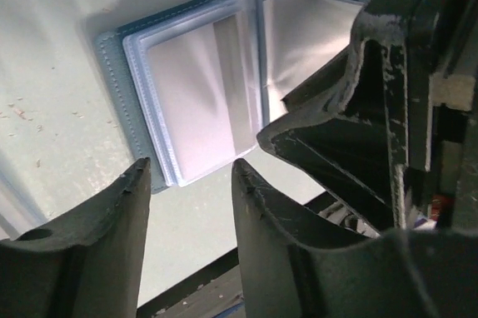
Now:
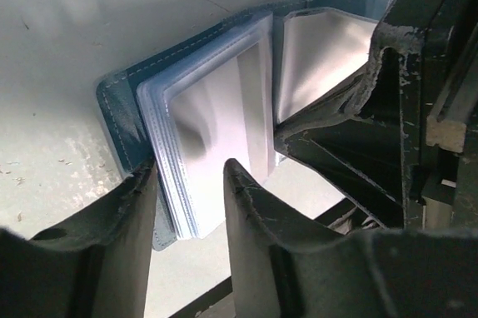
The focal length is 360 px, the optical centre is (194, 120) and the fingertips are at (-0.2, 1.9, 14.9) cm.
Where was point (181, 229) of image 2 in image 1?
[170, 178]
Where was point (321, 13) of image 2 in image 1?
out of view
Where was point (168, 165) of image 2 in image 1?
[152, 118]
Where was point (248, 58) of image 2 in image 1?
[227, 27]
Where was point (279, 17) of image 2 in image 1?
out of view
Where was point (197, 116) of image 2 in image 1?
[176, 75]
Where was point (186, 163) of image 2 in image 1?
[167, 118]
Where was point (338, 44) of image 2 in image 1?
[323, 25]
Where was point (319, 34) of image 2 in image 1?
[301, 15]
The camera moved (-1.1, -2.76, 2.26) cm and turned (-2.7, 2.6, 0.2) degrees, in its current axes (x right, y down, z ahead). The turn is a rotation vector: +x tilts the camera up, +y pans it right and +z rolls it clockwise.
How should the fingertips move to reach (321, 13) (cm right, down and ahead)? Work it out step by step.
Same point in image 1: out of view, so can't triangulate
Depth ≈ 15.7 cm
Right of the camera = (x - centre x) · depth / focal length = (321 - 194) · 15.7 / 360 = 5.5 cm
Down from the camera = (y - centre y) · depth / focal length = (13 - 120) · 15.7 / 360 = -4.7 cm
Offset = (right, down, depth) - fingertips = (5.5, -4.7, 15.7) - (-0.2, 1.9, 14.9) = (5.7, -6.6, 0.8) cm
Is that point where the fingertips would close? no
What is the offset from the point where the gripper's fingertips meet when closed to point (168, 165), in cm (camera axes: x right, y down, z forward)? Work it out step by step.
Same point in image 1: (152, 118)
Lens distortion: small
Without the rotation = (152, 118) rotated by (2.7, -2.6, -0.2) degrees = (135, 101)
Parallax in y = 101 - 165 = -64 px
Pixels from centre = 101 - 120 = -19 px
Depth = (focal length · move down - pixels from centre · move ahead) / parallax = (360 · (-2.76) - (-19) · 2.26) / (-64) = (-993.6 - (-42.94)) / (-64) = -950.66 / (-64) = 14.9 cm
Right of the camera = (x - centre x) · depth / focal length = (168 - 194) · 14.9 / 360 = -1.1 cm
Down from the camera = (y - centre y) · depth / focal length = (165 - 120) · 14.9 / 360 = 1.9 cm
Offset = (right, down, depth) - fingertips = (-1.1, 1.9, 14.9) - (-0.2, 1.9, 14.9) = (-0.9, 0.0, 0.0) cm
Is that point where the fingertips would close? yes
